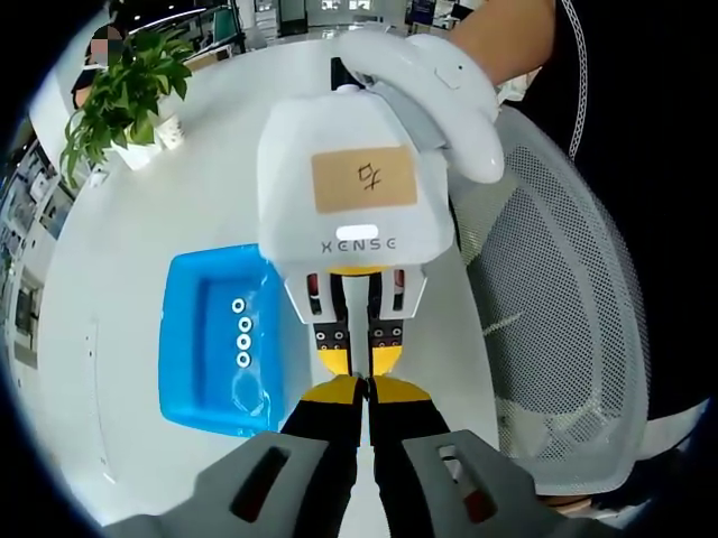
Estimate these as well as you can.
[request] How far away does the spot at (373, 344) sit from the point where this was shot? [m] A rough figure will do. Answer in a sentence.
[reply] Looking through the camera, the spot at (373, 344) is about 0.15 m away.
[request] How far away does the spot at (171, 280) sit from the point where this was shot? [m] A rough figure will do. Answer in a sentence.
[reply] Looking through the camera, the spot at (171, 280) is about 0.18 m away.
[request] How far away does the spot at (213, 312) sit from the point where this was shot? [m] A rough figure will do. Answer in a sentence.
[reply] Looking through the camera, the spot at (213, 312) is about 0.22 m away.
[request] How far away does the spot at (484, 456) sit from the point where this was shot? [m] A rough figure will do. Answer in a sentence.
[reply] Looking through the camera, the spot at (484, 456) is about 0.04 m away.
[request] How far away does the spot at (275, 364) sit from the point where this was shot? [m] A rough figure will do. Answer in a sentence.
[reply] Looking through the camera, the spot at (275, 364) is about 0.19 m away.
[request] How far away does the spot at (352, 315) sit from the point where this was shot? [m] A rough figure will do. Answer in a sentence.
[reply] Looking through the camera, the spot at (352, 315) is about 0.23 m away.
[request] How much distance separates the camera from the spot at (373, 343)? [m] A rough figure will do. Answer in a sentence.
[reply] The distance between the camera and the spot at (373, 343) comes out to 0.15 m.
[request] Work out how far the spot at (352, 315) is from the spot at (213, 312). [m] A rough figure will do. Answer in a sentence.
[reply] The distance separating the spot at (352, 315) and the spot at (213, 312) is roughly 0.15 m.
